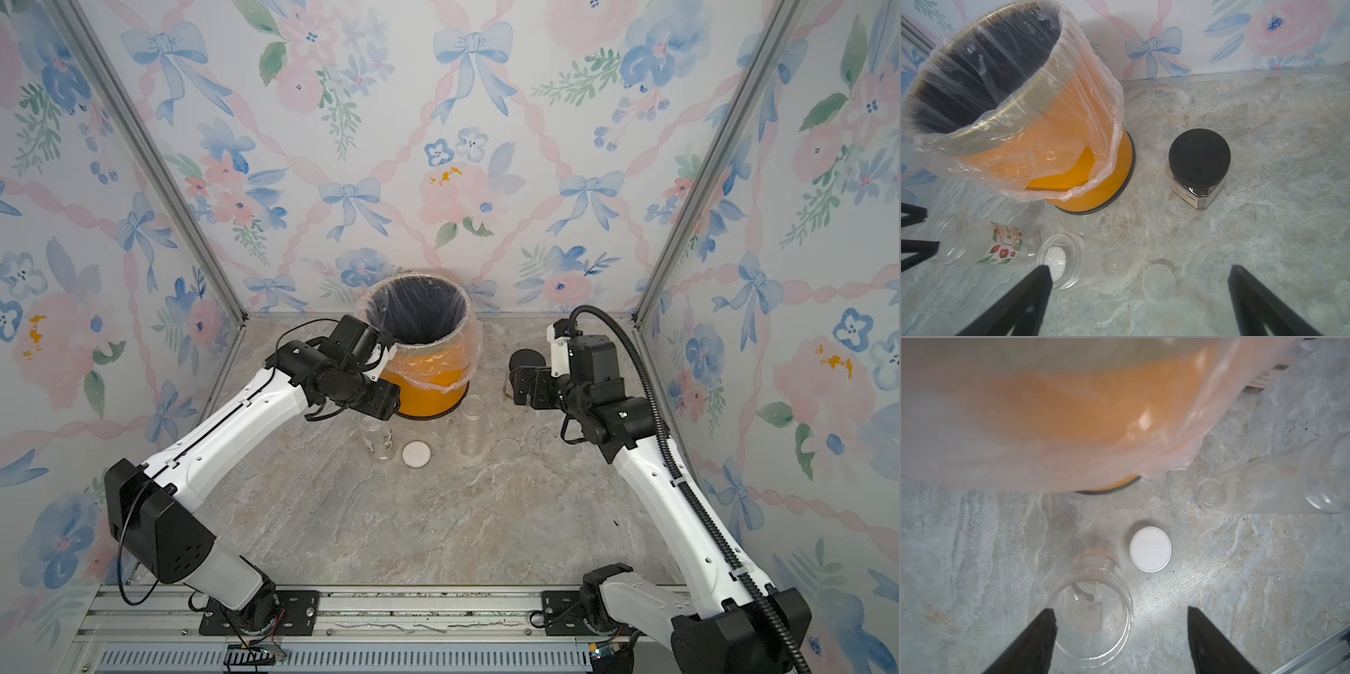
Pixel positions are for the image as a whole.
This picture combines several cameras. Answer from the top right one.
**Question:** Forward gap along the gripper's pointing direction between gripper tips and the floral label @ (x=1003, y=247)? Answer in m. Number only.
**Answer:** 0.18

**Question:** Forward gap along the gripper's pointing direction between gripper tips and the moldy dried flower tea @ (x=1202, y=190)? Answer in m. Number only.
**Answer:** 0.17

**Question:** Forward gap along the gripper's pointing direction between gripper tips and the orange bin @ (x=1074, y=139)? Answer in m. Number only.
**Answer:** 0.17

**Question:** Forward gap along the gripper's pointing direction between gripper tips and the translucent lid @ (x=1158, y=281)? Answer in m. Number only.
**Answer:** 0.15

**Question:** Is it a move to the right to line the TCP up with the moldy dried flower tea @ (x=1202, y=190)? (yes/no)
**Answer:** Yes

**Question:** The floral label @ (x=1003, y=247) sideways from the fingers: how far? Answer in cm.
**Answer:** 25 to the left

